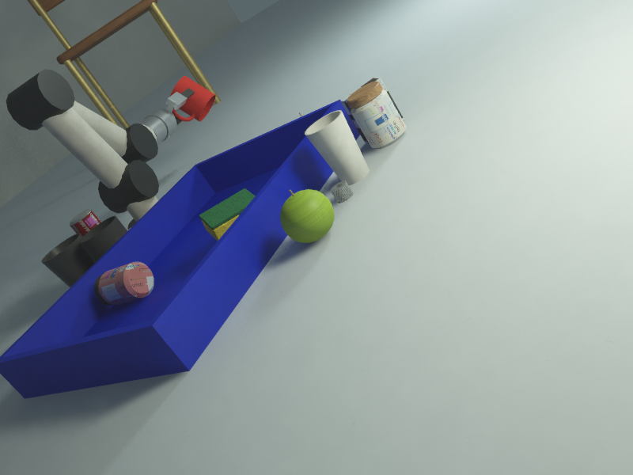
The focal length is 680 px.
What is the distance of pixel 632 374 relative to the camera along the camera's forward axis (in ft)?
1.474

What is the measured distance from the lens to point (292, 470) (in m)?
0.560

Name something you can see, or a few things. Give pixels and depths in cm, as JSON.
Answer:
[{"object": "sponge", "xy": [225, 213], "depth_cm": 105.8}, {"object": "gear", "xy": [341, 191], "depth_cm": 100.0}, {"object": "mug", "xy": [195, 101], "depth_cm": 182.0}, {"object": "jar", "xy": [124, 283], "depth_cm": 111.1}]

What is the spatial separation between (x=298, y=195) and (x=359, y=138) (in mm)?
350

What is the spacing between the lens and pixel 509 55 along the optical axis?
1.145 m

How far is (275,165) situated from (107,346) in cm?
59.7

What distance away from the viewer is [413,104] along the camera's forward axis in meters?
1.217

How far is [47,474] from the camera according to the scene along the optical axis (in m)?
0.803

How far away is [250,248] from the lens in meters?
0.953

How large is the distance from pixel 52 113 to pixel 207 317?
0.708 metres

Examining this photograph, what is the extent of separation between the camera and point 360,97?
1.070 m

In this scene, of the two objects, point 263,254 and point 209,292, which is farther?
point 263,254

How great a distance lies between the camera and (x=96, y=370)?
3.004 ft

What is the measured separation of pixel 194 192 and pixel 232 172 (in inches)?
3.57

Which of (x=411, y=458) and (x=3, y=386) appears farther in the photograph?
(x=3, y=386)

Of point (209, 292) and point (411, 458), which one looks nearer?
point (411, 458)

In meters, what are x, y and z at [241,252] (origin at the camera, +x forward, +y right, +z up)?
(0.938, -0.103, -0.020)

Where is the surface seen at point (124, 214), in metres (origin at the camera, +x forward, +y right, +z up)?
(1.843, -0.521, 0.061)
